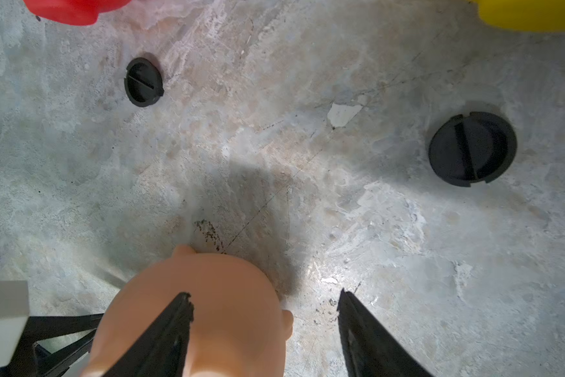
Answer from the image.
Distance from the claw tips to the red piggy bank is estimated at 18.3 centimetres.
